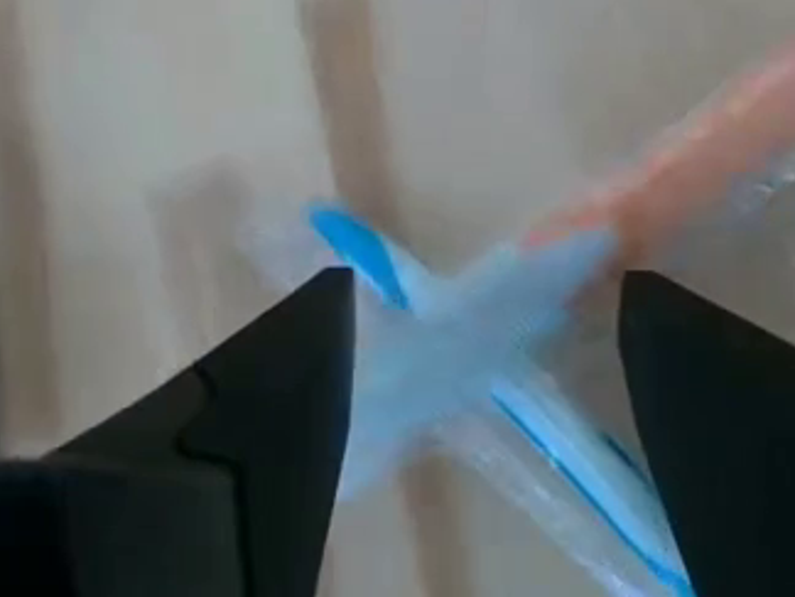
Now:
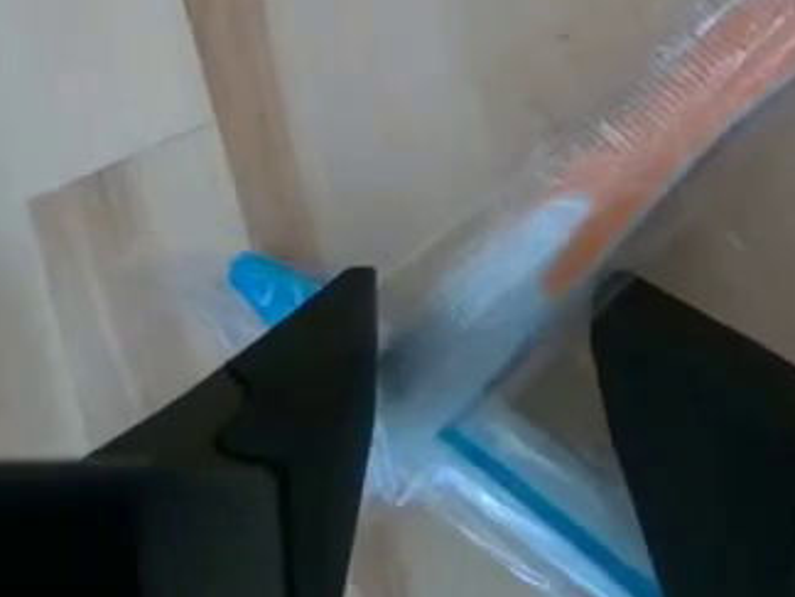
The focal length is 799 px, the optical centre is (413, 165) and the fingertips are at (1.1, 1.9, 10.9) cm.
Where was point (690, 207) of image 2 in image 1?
[759, 228]
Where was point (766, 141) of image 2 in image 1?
out of view
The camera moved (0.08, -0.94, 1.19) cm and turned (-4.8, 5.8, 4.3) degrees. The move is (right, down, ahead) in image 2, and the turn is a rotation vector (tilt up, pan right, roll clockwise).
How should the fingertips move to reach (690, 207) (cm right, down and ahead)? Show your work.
Same point in image 1: (759, 228)
Lens distortion: small
Without the rotation = (759, 228) rotated by (4.8, -5.8, -4.3) degrees = (667, 138)
Disparity in y = 138 − 207 = -69 px
Pixels from centre = 138 − 165 = -27 px
Depth = (focal length × move down − pixels from centre × move ahead) / disparity = (799 × (-0.94) − (-27) × 1.19) / (-69) = (-751.06 − (-32.13)) / (-69) = -718.93 / (-69) = 10.4 cm
Right of the camera = (x − centre x) × depth / focal length = (690 − 413) × 10.4 / 799 = 3.6 cm
Down from the camera = (y − centre y) × depth / focal length = (207 − 165) × 10.4 / 799 = 0.5 cm
Offset = (right, down, depth) − fingertips = (3.6, 0.5, 10.4) − (1.1, 1.9, 10.9) = (2.5, -1.4, -0.5) cm
Would the fingertips close on that exact spot? maybe
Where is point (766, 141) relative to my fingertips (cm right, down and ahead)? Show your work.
Same point in image 1: out of view, so can't triangulate
Depth ≈ 10.3 cm
Right of the camera = (x − centre x) × depth / focal length = (766 − 413) × 10.3 / 799 = 4.6 cm
Down from the camera = (y − centre y) × depth / focal length = (141 − 165) × 10.3 / 799 = -0.3 cm
Offset = (right, down, depth) − fingertips = (4.6, -0.3, 10.3) − (1.1, 1.9, 10.9) = (3.5, -2.2, -0.6) cm
Would the fingertips close on that exact spot? no
